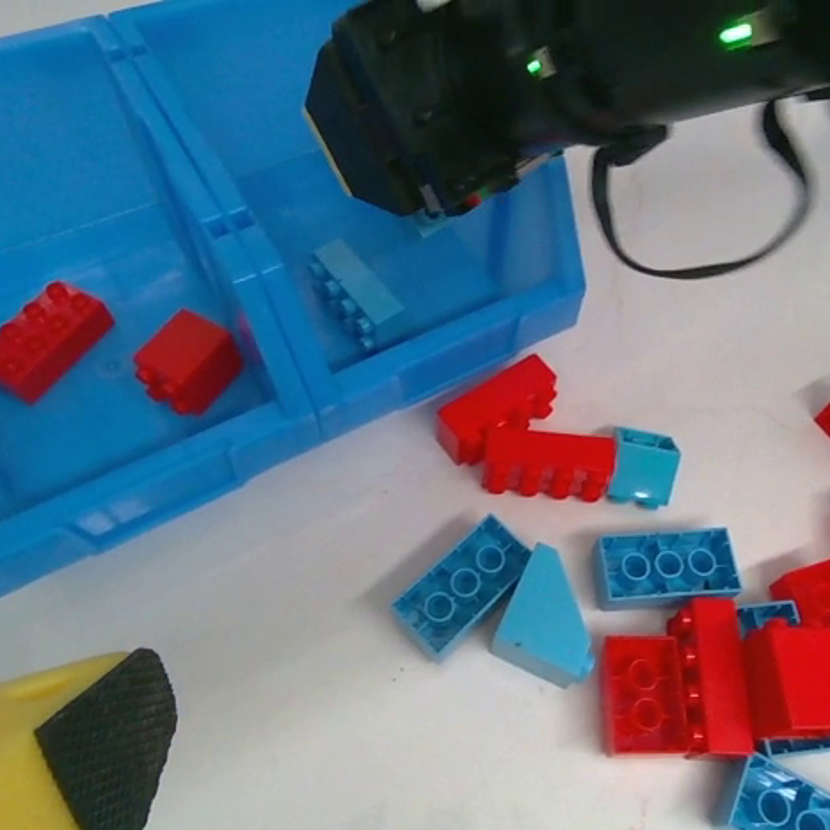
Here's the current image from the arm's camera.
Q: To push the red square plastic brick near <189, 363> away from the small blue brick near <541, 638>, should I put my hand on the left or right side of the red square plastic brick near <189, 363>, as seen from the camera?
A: right
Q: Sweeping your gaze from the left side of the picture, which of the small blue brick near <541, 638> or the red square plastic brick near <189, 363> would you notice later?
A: the small blue brick
